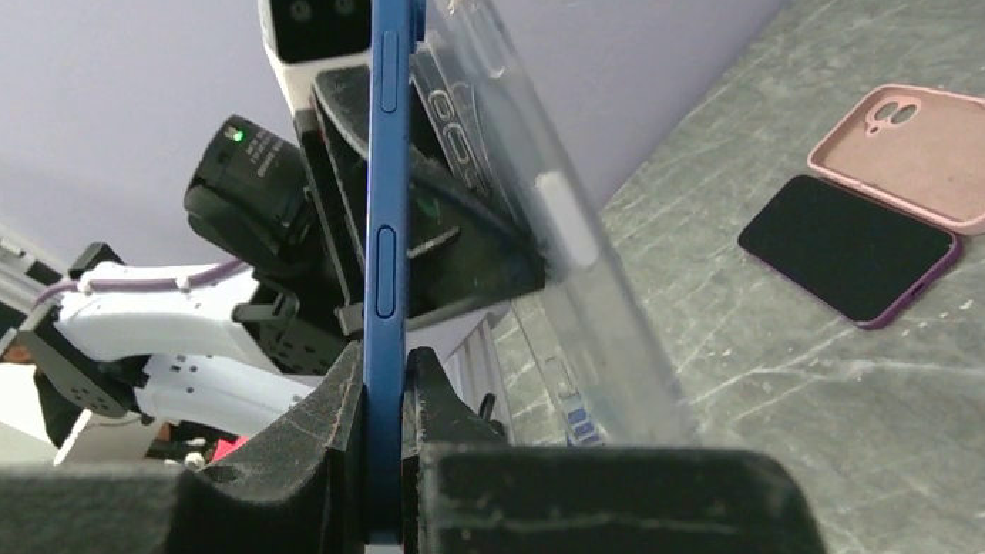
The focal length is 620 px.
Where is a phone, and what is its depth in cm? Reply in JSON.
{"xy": [863, 254], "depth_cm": 38.6}
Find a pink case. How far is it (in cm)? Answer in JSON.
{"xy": [917, 150], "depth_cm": 39.8}
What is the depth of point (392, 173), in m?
0.12
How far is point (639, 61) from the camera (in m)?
0.68
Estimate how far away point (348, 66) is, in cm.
25.6
